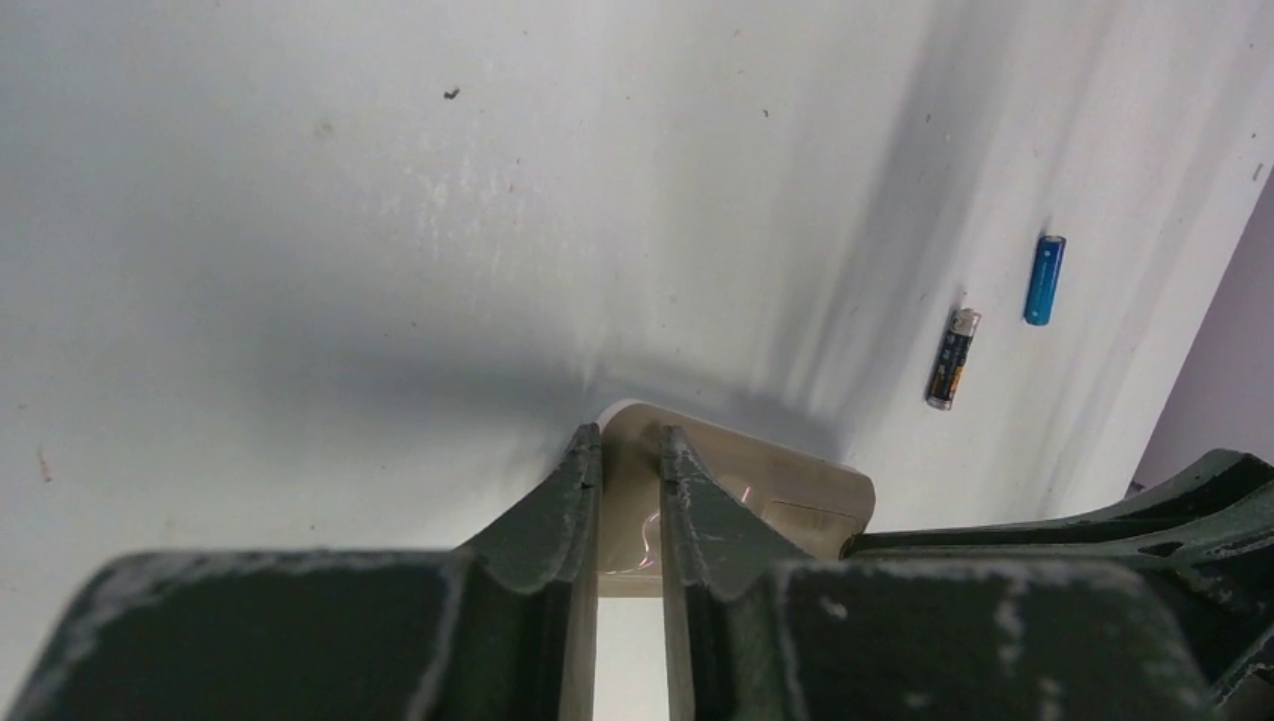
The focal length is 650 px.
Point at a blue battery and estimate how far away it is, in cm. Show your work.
Position in the image: (1044, 280)
Edges: (1034, 325), (1053, 235)
Apparent size = √((1053 − 1034)² + (325 − 235)²) = 92 px
True size ≈ 4.3 cm
Depth = focal length × true size / apparent size = 650 × 4.3 / 92 = 30.4 cm
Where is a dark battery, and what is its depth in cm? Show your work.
Position in the image: (954, 359)
Edges: (934, 408), (967, 308)
Apparent size = √((967 − 934)² + (408 − 308)²) = 105 px
True size ≈ 4.3 cm
Depth = focal length × true size / apparent size = 650 × 4.3 / 105 = 26.6 cm
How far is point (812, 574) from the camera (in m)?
0.033
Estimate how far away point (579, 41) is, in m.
0.121
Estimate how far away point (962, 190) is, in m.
0.234
